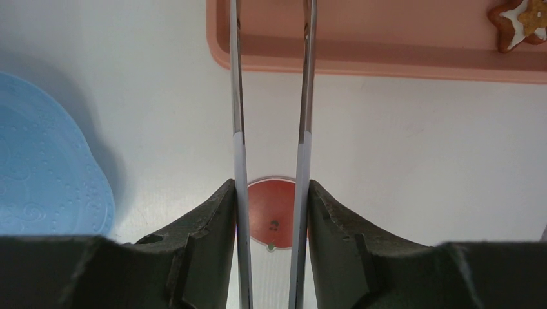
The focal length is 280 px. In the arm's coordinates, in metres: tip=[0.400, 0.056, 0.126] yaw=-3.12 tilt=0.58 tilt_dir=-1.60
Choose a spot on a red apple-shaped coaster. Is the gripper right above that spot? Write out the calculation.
Red apple-shaped coaster: pixel (270, 190)
Where the gripper would land: (269, 133)
Gap right in the picture: about 0.000 m
Gap up in the picture: about -0.057 m
Picture right, in the arm's axes = (cos(yaw), sin(yaw)) = (cos(-3.12), sin(-3.12)) = (-1.000, -0.022)
Picture up, in the arm's axes = (-sin(yaw), cos(yaw)) = (0.022, -1.000)
Move = gap right * picture right + gap up * picture up = 0.000 * (-1.000, -0.022) + (-0.057) * (0.022, -1.000) = (-0.001, 0.057) m
New position = tip + move = (0.400, 0.056) + (-0.001, 0.057) = (0.399, 0.113) m
Length of the move = sqrt((-0.001)^2 + 0.057^2) = 0.057 m
Lined up (within 0.02 m)? 0.057 >= 0.02, so no
